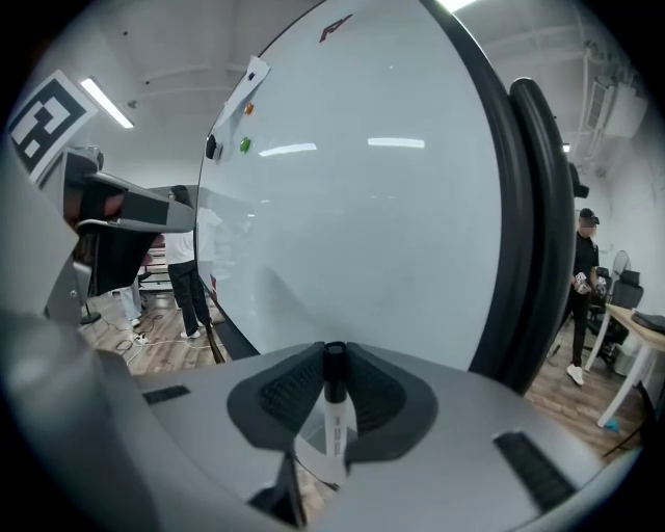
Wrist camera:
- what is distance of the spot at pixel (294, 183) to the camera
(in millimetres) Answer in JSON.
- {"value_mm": 154}
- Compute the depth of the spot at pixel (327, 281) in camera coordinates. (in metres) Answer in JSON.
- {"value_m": 0.14}
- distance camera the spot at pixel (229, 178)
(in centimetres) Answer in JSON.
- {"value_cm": 30}
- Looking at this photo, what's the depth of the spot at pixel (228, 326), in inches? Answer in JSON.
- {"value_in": 14}
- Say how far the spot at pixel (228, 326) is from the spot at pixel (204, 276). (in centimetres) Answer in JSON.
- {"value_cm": 45}
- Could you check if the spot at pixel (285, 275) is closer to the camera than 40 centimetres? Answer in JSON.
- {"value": true}
